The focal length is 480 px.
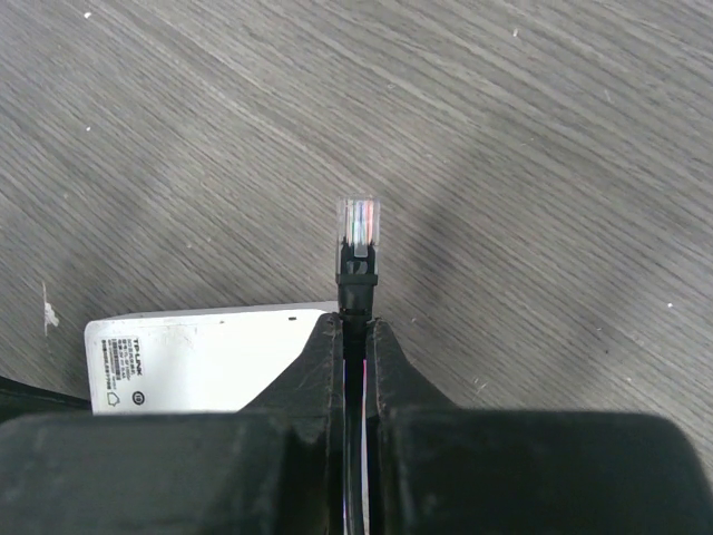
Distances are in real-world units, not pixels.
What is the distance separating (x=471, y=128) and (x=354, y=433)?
4.04 inches

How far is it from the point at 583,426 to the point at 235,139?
0.560 ft

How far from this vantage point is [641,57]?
14.1 cm

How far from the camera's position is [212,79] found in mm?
183

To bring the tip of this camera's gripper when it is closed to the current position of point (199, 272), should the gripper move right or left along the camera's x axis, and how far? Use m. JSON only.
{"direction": "left", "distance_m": 0.062}

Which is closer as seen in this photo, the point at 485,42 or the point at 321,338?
the point at 321,338

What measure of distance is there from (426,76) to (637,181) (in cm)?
7.4

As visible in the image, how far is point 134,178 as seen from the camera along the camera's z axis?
0.642ft

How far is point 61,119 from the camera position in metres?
0.205

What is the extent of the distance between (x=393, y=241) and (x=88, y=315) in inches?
5.37

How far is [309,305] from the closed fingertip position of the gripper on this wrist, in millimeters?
25

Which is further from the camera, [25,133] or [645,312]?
[25,133]

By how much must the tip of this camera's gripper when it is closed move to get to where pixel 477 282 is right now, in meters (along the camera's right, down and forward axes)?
(0.039, -0.015, 0.009)

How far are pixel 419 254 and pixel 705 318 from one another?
0.290 ft

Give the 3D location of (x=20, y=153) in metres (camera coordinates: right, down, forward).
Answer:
(-0.146, -0.050, 0.213)

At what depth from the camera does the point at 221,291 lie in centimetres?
18.7

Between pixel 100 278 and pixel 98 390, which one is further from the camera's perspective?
pixel 100 278

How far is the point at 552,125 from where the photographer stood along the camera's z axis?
149 mm

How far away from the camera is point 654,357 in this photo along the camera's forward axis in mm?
144

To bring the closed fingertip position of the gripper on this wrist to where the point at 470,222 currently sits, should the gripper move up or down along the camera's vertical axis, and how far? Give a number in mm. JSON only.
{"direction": "up", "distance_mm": 35}

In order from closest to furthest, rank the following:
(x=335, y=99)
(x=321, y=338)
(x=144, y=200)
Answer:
(x=321, y=338) < (x=335, y=99) < (x=144, y=200)

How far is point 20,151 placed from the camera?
8.37 inches

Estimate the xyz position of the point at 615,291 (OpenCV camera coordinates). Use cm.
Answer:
(8.0, 0.7, 14.6)

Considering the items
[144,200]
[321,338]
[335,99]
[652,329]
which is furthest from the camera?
[144,200]

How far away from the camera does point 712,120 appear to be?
0.136 m

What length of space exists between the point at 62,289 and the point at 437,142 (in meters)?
0.169

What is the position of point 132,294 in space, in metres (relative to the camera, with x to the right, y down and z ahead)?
(-0.092, 0.011, 0.199)
